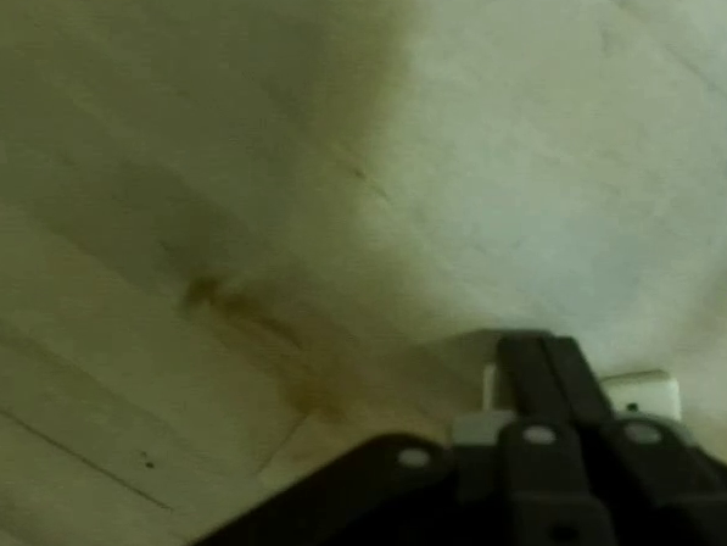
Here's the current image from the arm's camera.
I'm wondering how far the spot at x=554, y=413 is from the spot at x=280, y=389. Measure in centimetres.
around 6.4 centimetres

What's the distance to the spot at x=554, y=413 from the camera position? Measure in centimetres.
around 13.5 centimetres

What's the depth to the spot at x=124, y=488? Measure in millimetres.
around 192 millimetres

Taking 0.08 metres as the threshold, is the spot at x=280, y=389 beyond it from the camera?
yes

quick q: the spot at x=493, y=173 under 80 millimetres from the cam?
no

